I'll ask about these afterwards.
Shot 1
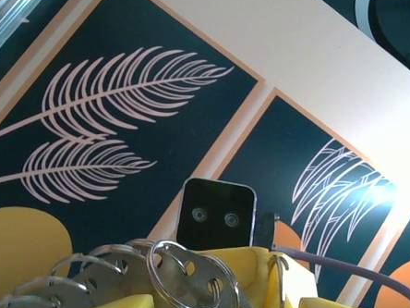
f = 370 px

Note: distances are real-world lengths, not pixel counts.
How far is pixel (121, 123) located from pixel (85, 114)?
62 millimetres.
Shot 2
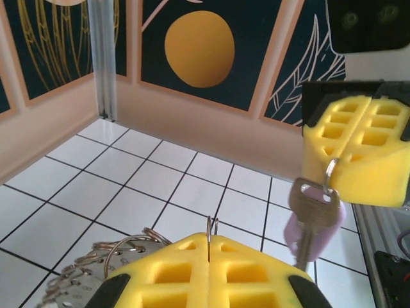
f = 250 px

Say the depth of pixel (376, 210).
603 millimetres.
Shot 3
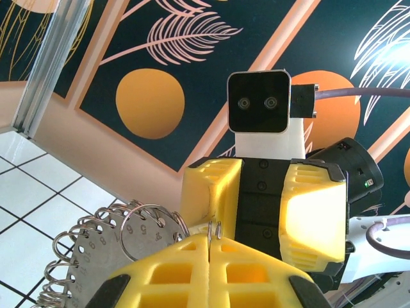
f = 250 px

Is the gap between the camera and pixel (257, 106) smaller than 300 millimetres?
Yes.
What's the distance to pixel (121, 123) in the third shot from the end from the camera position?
643 millimetres.
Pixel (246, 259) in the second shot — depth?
72 millimetres.
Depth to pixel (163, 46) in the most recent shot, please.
589 millimetres.
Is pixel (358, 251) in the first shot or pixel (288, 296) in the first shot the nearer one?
Pixel (288, 296) in the first shot.
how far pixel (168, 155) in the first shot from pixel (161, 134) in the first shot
39 millimetres.
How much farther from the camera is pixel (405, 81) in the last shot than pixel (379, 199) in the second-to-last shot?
437 millimetres.
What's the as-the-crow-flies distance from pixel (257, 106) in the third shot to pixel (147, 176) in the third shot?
555 millimetres.
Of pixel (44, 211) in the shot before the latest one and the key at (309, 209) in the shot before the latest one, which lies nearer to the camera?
The key at (309, 209) in the shot before the latest one.
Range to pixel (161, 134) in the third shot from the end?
647 millimetres.
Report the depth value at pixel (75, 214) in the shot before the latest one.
457 millimetres.
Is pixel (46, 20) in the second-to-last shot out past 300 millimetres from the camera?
Yes.
